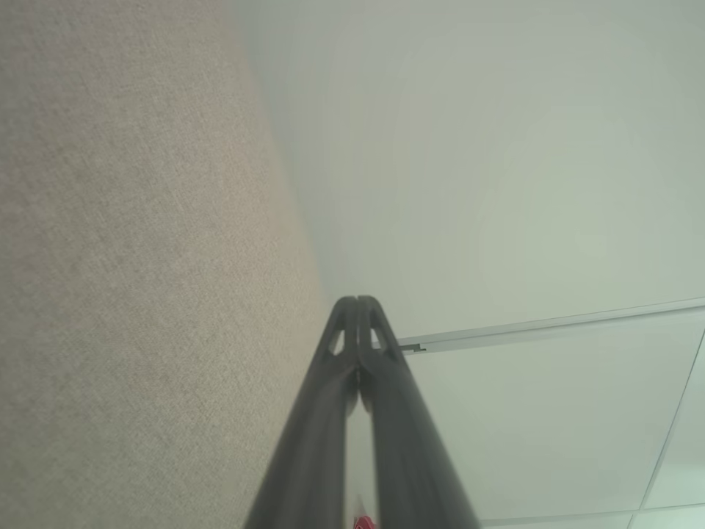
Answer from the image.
more distant: the surface at (119,270) or the surface at (635,475)	The surface at (635,475).
the surface at (479,445) observed depth	119.7 cm.
range to the surface at (52,493)	13.8 cm.
far object the surface at (119,371) vs the surface at (504,177)	The surface at (504,177).
